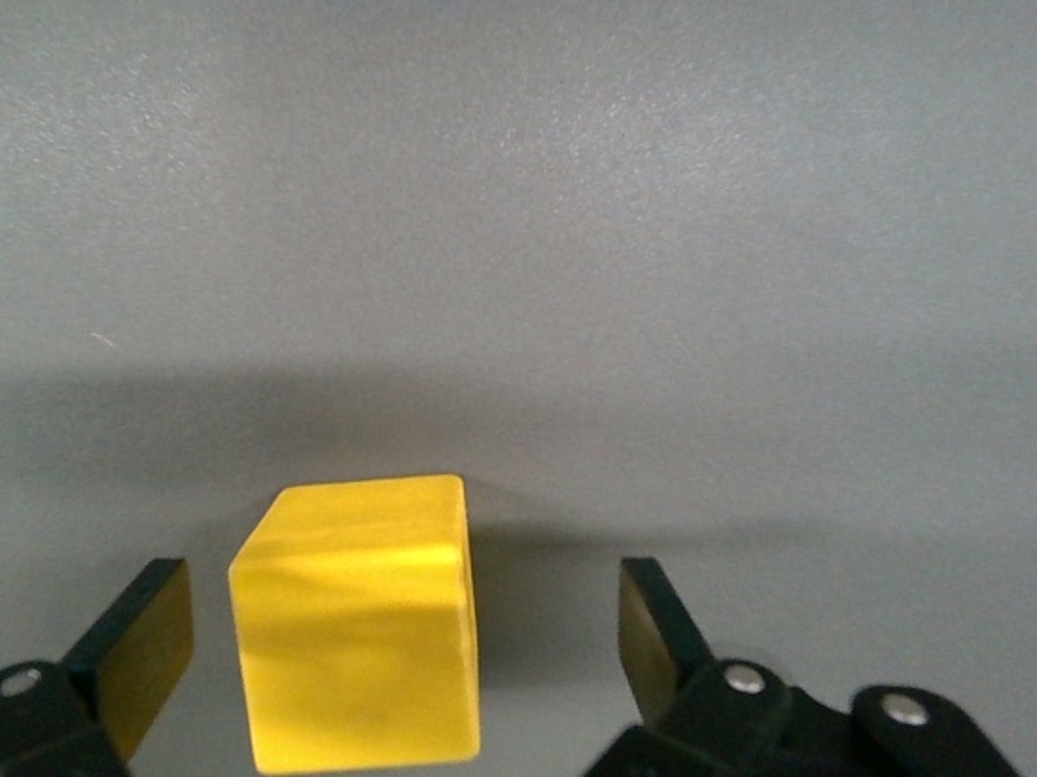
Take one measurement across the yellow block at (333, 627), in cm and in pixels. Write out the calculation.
Real size ≈ 4.8 cm
Opposite edges: (237, 636), (475, 615)
Size in pixels = √((475 - 237)² + (636 - 615)²) = 239 px
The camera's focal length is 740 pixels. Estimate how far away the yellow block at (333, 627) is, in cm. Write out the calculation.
Distance = focal length × real size / size in pixels = 740 × 4.8 / 239 = 14.9 cm
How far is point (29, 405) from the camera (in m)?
0.199
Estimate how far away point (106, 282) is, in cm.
19.5
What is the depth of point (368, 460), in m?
0.199
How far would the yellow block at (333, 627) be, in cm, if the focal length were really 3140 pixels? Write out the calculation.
Distance = focal length × real size / size in pixels = 3140 × 4.8 / 239 = 63.1 cm
